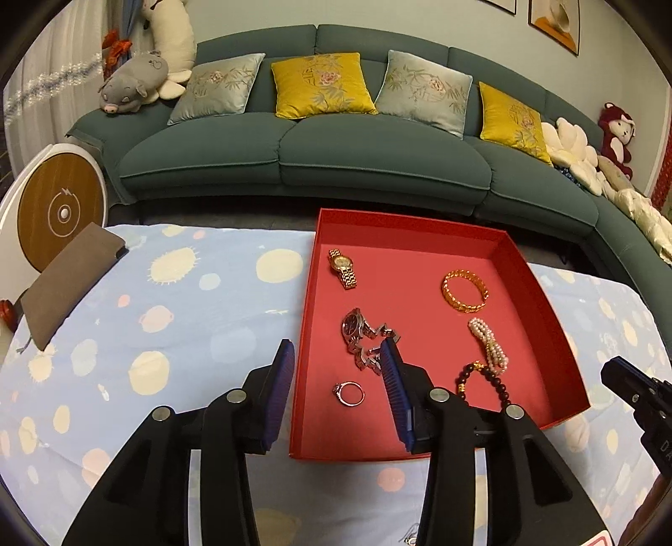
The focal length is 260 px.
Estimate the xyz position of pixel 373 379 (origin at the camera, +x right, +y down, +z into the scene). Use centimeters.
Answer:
(2.9, 7.8, 19.8)

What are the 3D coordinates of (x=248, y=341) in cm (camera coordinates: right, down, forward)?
(-7.7, 5.1, 21.3)

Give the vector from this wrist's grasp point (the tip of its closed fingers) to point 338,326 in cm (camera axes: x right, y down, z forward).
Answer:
(0.1, 0.5, 10.0)

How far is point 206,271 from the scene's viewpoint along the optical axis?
0.871ft

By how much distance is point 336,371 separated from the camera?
20.0 centimetres

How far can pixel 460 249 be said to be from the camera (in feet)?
1.004

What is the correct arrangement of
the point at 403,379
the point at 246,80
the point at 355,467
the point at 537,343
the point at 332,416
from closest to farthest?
the point at 403,379 → the point at 355,467 → the point at 332,416 → the point at 537,343 → the point at 246,80

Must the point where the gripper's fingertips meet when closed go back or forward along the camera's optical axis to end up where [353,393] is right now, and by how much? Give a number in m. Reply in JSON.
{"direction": "forward", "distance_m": 0.057}

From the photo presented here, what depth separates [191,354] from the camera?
0.197 meters

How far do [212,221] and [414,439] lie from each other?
1137 millimetres

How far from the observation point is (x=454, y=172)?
2.345ft

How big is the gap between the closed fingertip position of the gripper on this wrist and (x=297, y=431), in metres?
0.061

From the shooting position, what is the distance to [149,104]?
75.0 cm

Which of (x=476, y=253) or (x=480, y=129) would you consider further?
(x=480, y=129)

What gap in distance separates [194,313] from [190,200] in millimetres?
1157

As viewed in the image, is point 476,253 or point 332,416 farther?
point 476,253

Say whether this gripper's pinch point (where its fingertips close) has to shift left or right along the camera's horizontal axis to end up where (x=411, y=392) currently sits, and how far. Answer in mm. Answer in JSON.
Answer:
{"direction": "right", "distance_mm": 25}

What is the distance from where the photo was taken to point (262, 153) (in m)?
0.711

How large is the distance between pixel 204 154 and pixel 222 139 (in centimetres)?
8.0

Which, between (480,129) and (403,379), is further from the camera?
(480,129)

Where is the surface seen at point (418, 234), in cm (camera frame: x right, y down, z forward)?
(9.6, -5.6, 29.5)

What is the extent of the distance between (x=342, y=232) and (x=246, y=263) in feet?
0.378

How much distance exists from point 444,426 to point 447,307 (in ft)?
0.698

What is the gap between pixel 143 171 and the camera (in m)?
0.705

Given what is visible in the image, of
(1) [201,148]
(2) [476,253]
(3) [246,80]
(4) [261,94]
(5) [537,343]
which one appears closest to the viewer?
(5) [537,343]

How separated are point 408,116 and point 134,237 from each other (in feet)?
3.590

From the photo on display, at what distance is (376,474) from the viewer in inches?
5.67
